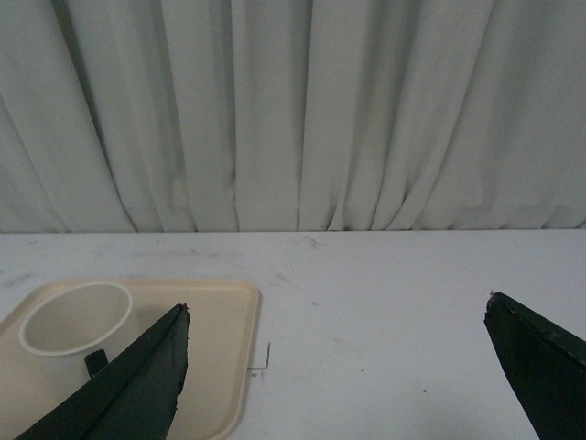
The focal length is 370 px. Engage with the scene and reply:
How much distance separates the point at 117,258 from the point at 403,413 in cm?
46.7

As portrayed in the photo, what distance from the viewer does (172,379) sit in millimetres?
87

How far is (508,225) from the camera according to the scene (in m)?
0.632

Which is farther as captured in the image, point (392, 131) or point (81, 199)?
point (81, 199)

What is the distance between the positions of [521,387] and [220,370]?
352 mm

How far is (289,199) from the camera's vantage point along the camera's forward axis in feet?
1.930

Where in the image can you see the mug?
[74,325]

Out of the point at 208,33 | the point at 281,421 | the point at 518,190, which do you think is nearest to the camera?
the point at 281,421

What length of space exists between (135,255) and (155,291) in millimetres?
112

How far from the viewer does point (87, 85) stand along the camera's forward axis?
19.61 inches

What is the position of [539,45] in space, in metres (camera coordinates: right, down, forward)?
(0.312, -0.227, 0.458)

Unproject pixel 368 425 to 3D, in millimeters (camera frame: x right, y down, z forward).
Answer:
(71, 190, 342)

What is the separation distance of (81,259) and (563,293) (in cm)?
71.5

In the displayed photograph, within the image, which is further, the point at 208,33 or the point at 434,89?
the point at 434,89

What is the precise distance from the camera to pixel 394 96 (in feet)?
1.655

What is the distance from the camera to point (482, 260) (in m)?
0.563

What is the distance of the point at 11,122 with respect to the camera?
51.3 cm

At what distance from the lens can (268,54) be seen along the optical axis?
45.9 centimetres
